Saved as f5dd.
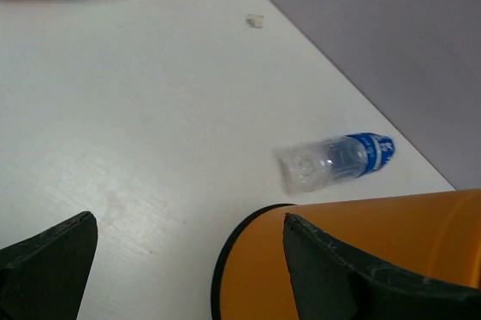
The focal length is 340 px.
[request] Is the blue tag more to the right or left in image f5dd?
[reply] Right.
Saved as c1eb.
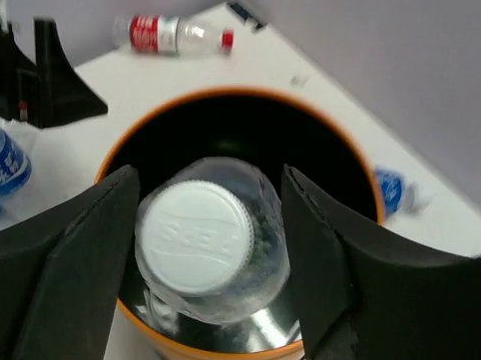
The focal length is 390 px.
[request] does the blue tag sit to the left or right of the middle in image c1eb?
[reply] Left.
